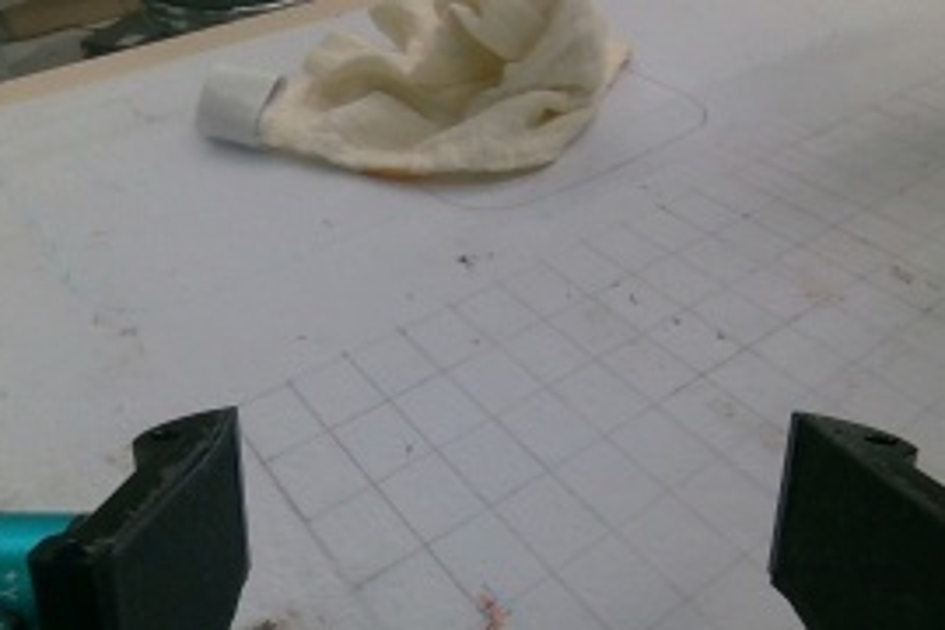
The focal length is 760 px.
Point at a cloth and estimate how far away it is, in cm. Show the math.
Pixel: (467, 82)
Endpoints: (204, 89), (607, 89)
Apparent size = 607 - 204 = 403 px
True size: about 17.4 cm
Distance from the camera = focal length * true size / apparent size = 760 * 17.4 / 403 = 32.8 cm
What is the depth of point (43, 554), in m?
0.068
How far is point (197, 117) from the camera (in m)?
0.334
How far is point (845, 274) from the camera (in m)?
0.257
